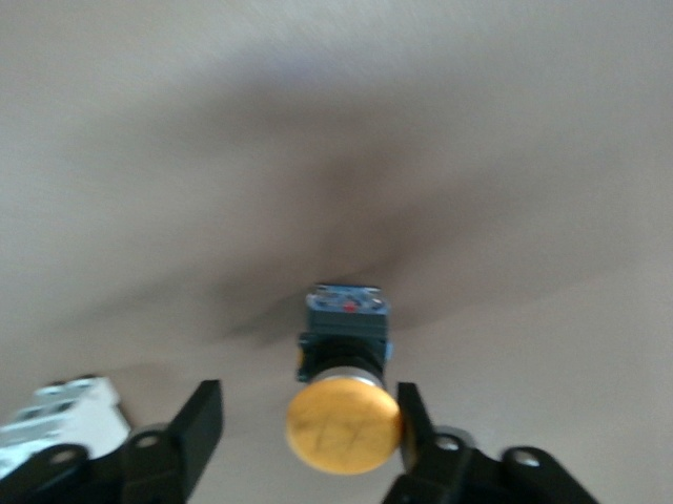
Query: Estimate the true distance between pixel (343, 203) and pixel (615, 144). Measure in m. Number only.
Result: 0.121
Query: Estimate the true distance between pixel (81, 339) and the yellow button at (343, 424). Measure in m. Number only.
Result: 0.151
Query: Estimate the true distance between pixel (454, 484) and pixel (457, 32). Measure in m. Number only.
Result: 0.153
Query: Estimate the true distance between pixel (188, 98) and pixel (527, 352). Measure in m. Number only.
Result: 0.205
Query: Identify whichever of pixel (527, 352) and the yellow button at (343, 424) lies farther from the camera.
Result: pixel (527, 352)
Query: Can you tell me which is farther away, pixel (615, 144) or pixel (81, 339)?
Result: pixel (81, 339)
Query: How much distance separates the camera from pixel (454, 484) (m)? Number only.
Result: 0.094
